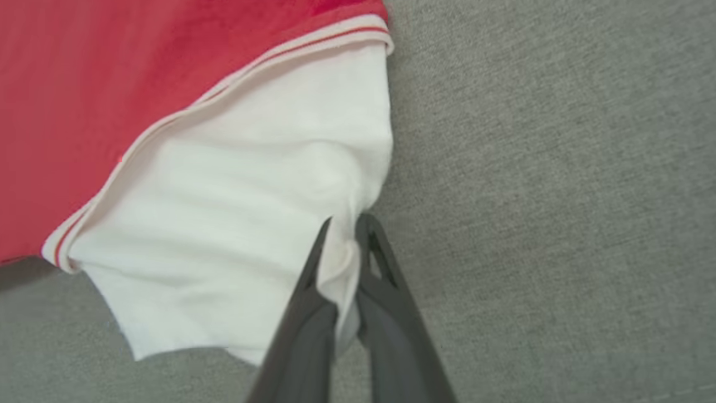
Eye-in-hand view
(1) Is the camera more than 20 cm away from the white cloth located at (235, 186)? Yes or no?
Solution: No.
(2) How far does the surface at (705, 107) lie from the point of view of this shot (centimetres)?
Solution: 12.5 cm.
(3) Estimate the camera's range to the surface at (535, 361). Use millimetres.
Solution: 137 mm.
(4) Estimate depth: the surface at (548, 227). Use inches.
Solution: 5.4 in.
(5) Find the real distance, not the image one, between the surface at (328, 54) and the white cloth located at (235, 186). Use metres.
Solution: 0.063 m.
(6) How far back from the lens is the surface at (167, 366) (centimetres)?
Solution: 18.2 cm.
